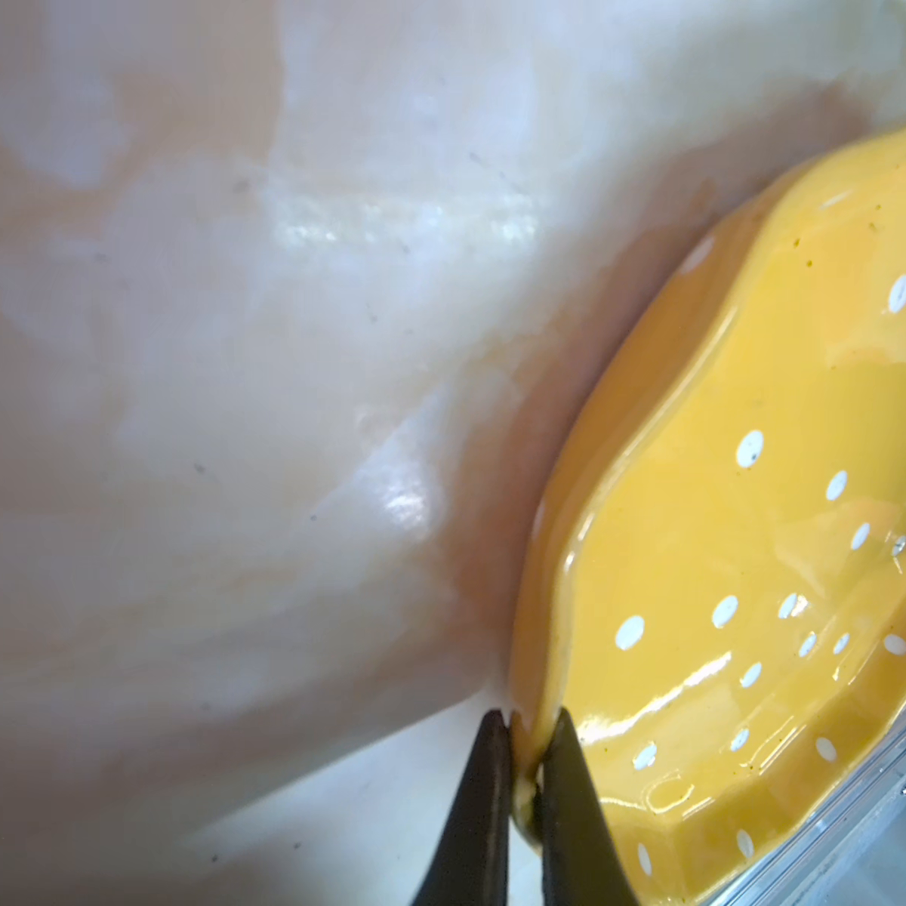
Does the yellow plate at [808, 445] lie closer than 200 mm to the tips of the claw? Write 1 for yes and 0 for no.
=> 1
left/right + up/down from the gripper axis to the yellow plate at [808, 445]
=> 69 mm right, 33 mm up
